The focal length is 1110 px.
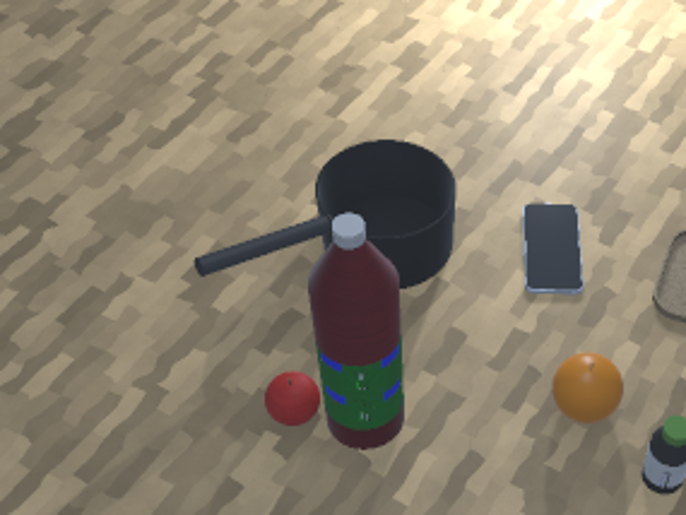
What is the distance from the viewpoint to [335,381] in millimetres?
1150

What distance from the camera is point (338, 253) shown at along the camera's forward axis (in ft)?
3.425

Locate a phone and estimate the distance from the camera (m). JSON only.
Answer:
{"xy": [552, 249], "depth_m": 1.406}

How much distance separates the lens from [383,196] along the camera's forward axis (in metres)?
1.491

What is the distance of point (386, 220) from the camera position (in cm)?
146.1

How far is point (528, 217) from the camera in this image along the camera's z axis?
4.740 feet

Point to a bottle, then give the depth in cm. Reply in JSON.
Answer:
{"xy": [357, 338], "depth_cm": 108.4}

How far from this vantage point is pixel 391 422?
3.976 ft

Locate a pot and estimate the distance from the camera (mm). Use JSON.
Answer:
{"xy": [386, 203], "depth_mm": 1482}

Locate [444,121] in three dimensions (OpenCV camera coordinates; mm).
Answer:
(143, -191, 1590)

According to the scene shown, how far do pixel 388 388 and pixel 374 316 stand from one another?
0.128 metres

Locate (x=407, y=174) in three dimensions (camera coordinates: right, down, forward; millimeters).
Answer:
(84, -107, 1458)

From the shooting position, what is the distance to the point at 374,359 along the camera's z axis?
1.115 metres

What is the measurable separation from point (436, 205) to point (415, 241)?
0.478 feet

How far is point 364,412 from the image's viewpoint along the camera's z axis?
1.179 metres
